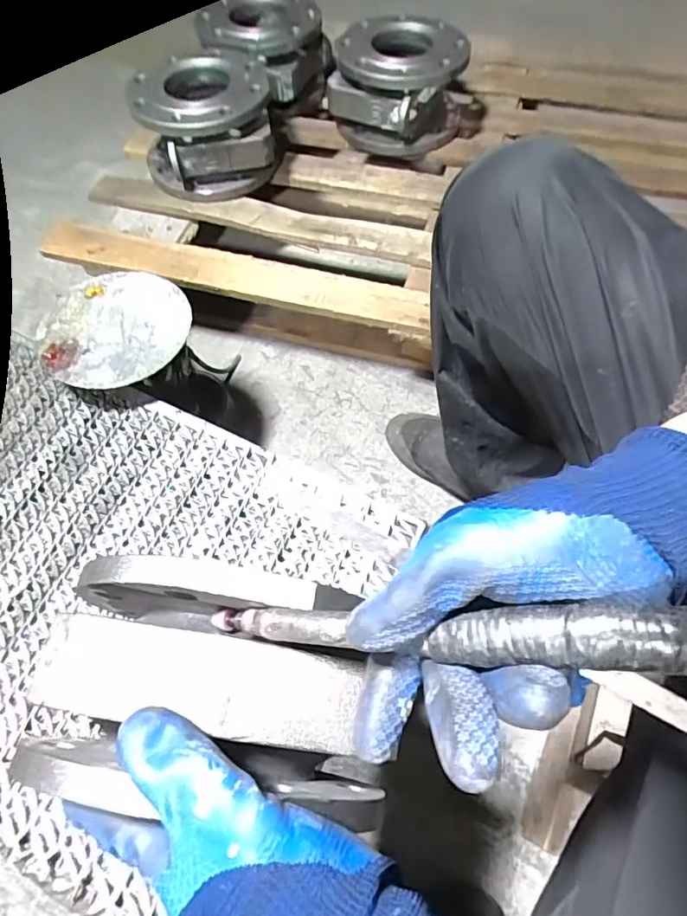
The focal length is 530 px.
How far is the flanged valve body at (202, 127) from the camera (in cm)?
79.0
